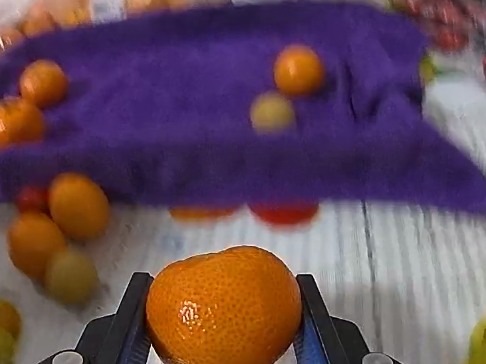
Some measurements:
Query: Width across the small orange at pixel <298, 69>, please. (in cm)
Result: 3.3 cm
Query: What is the distance between the purple towel at pixel <371, 153> and the small orange at pixel <298, 69>, measured point to point in cm?
Result: 9.5 cm
Query: In terms of distance to the camera, which is greater: the purple towel at pixel <371, 153> or the small orange at pixel <298, 69>?
Result: the small orange
